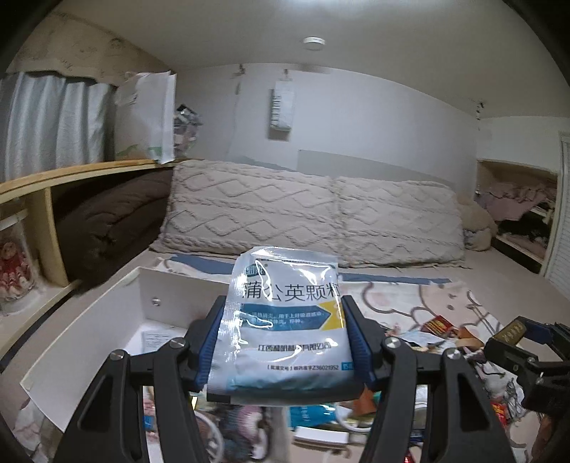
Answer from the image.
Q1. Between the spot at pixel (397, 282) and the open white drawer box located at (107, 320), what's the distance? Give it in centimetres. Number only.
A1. 64.5

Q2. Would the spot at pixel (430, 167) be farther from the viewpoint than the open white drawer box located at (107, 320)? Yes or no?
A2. Yes

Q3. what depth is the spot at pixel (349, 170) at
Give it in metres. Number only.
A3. 1.201

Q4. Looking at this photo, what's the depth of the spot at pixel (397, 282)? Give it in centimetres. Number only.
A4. 53.3

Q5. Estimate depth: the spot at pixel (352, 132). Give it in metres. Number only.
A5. 1.118

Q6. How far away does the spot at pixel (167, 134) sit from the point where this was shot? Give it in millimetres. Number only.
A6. 688

